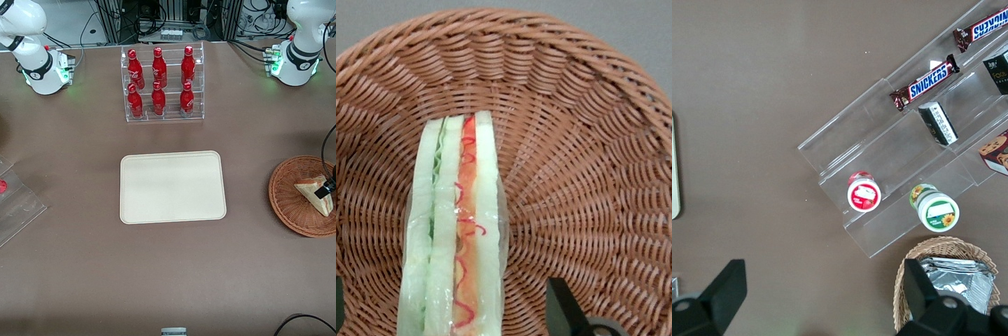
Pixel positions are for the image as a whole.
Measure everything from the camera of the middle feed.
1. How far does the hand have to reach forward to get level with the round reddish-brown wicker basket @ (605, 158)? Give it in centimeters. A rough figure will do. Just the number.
10
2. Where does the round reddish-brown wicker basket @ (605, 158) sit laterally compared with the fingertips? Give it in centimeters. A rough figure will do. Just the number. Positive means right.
+11
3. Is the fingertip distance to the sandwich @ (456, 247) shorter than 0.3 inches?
Nope.
